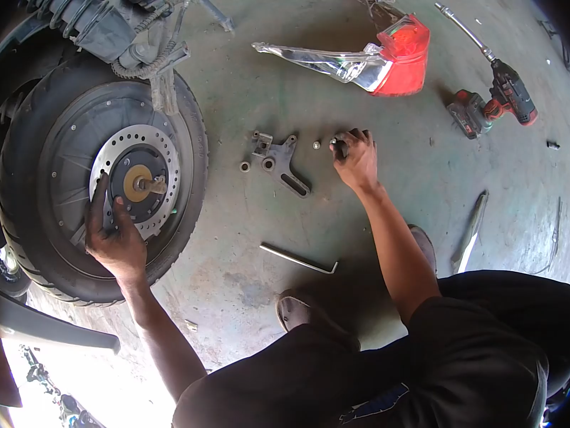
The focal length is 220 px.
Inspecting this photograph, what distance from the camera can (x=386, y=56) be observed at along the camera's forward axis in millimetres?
283

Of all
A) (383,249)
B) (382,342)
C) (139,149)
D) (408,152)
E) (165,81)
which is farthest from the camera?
(382,342)

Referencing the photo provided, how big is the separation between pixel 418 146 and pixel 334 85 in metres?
0.231

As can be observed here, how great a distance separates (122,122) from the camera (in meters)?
0.244

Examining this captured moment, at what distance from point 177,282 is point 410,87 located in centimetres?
74.8

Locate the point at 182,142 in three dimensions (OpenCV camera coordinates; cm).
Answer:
(-19.9, -14.2, 38.4)

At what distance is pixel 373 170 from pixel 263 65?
352 mm

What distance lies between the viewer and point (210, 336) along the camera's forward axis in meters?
0.549

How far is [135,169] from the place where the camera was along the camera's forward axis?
261 mm

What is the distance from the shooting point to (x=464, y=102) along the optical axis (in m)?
0.306

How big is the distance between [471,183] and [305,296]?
495mm

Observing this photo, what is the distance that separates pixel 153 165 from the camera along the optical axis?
0.292m

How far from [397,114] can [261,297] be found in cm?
53.4

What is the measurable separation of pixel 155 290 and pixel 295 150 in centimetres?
56.2

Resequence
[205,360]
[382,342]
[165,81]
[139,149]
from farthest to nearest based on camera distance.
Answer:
[205,360], [382,342], [139,149], [165,81]

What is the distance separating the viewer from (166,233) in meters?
0.389

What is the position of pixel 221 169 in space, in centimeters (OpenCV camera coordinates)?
(-14.6, -10.4, 48.8)

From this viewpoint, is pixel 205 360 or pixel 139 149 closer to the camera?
pixel 139 149

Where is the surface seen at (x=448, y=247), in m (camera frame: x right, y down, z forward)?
(0.397, 0.077, 0.421)

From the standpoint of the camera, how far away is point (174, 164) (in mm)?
331

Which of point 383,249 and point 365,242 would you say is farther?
point 365,242

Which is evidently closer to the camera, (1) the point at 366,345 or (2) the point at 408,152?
(2) the point at 408,152

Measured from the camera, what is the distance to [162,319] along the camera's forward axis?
0.259 meters
